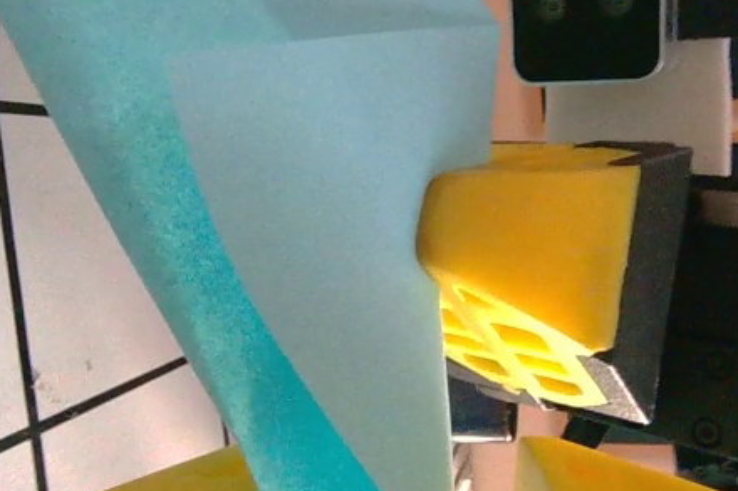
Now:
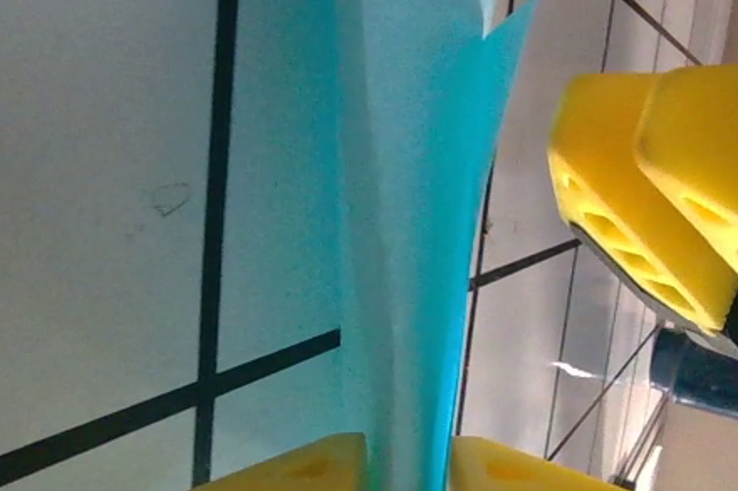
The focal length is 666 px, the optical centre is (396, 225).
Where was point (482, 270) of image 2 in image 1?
[40, 417]
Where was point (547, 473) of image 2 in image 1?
on the gripper
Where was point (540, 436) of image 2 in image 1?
out of view
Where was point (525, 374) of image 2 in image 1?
hidden
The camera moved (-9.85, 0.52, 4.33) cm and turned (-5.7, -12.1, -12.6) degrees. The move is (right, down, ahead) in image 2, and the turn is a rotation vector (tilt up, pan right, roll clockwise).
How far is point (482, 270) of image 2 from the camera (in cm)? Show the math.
In image 1: (40, 417)
Lens distortion: small
Corrected for the turn = (40, 417) rotated by (5.7, 12.1, 12.6) degrees = (186, 275)
Parallax in x = 186 - 482 = -296 px
Pixels from centre = 186 - 396 = -210 px
Depth = (focal length × move right - pixels from centre × move ahead) / parallax = (666 × (-9.85) - (-210) × 4.33) / (-296) = (-6560.1 - (-909.3)) / (-296) = -5650.8 / (-296) = 19.1 cm
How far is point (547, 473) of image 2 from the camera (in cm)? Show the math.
In image 1: it moves with the camera, so can't triangulate
Depth ≈ 7.7 cm
